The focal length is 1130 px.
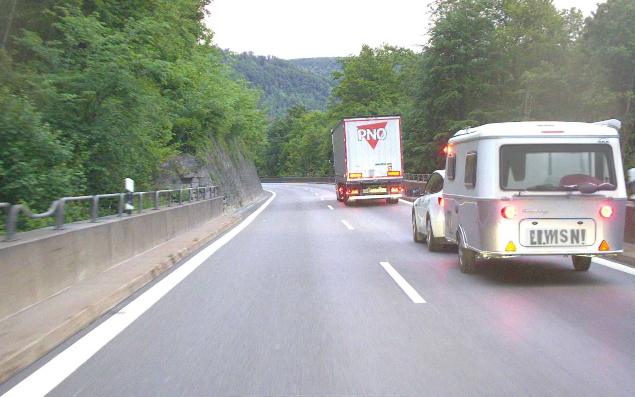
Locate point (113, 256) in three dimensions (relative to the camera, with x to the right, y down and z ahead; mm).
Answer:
(-2983, 909, 16709)

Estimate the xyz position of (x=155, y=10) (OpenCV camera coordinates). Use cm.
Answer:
(-652, -745, 4616)

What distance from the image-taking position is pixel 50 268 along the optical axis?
12.7 meters

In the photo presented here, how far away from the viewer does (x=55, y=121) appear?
3487 centimetres

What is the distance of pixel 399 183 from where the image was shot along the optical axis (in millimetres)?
49345

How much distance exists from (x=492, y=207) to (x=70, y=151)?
751 inches

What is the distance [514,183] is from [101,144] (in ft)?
76.6

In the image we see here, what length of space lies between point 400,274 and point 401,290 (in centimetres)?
242

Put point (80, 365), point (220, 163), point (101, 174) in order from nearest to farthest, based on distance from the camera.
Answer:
point (80, 365), point (101, 174), point (220, 163)

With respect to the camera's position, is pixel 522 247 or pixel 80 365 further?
pixel 522 247

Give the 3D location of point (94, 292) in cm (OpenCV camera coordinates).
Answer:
(-265, 117, 1364)

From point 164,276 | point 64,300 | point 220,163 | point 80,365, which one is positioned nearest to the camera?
point 80,365

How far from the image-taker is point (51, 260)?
41.8 ft

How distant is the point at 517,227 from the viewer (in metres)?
14.3

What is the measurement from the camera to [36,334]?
1008 cm

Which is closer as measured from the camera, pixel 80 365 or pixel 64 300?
pixel 80 365

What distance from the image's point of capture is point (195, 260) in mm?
20533

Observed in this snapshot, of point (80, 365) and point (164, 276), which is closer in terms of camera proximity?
point (80, 365)

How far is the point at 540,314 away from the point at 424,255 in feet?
27.4

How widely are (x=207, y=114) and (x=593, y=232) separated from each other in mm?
36951

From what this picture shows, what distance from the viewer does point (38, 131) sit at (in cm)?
3065

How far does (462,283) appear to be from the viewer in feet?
52.4

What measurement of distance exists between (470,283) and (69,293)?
566cm
